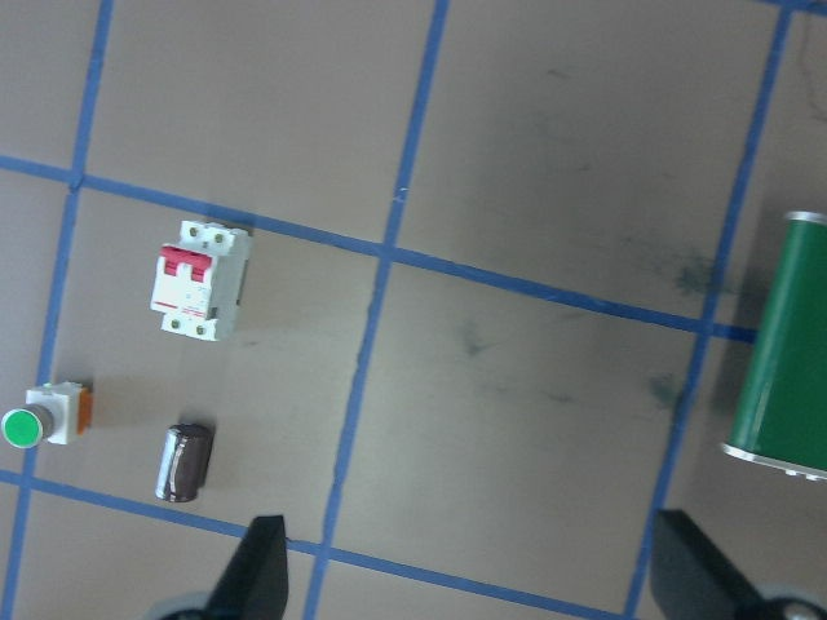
* **the capacitor near (185, 457)_width (centimetres):** 3
* **the capacitor near (185, 457) overall length (centimetres):** 6
* **viewer distance to the capacitor near (185, 457) (centimetres):** 45
